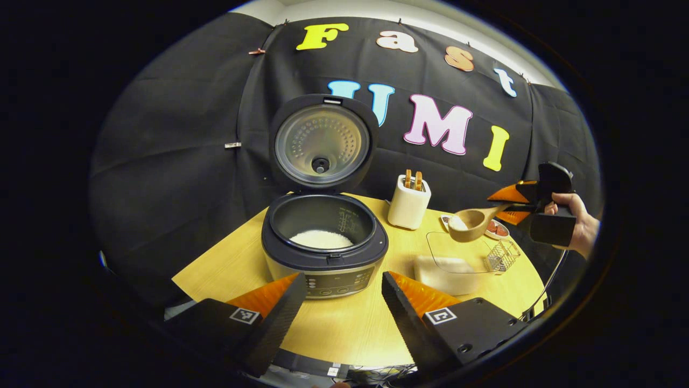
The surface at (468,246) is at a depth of 19.1 inches.
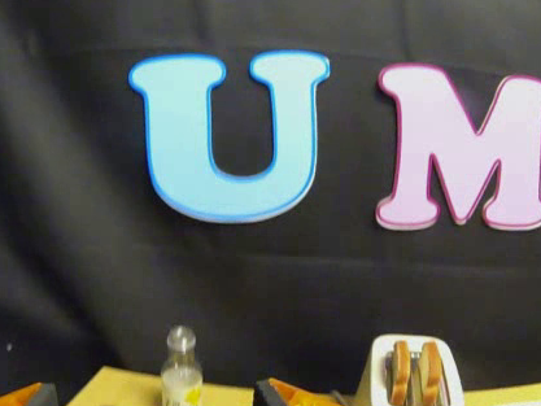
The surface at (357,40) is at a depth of 24.8 inches.
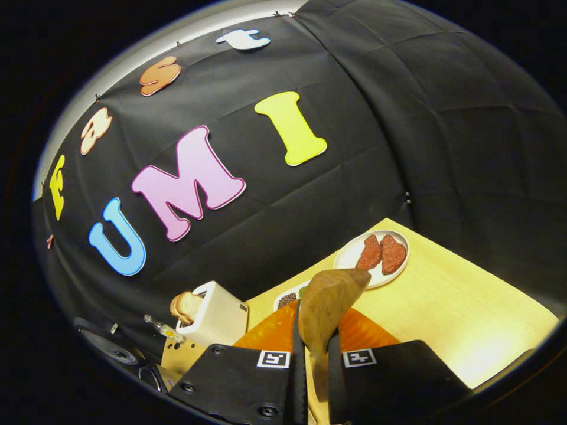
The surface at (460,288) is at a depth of 7.8 inches.
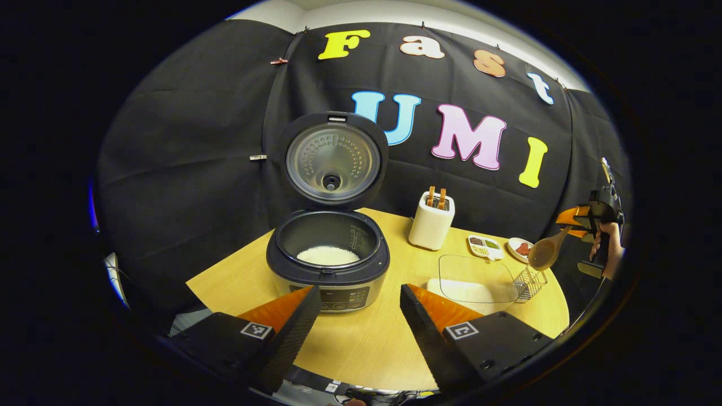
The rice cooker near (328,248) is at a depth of 17.6 inches.
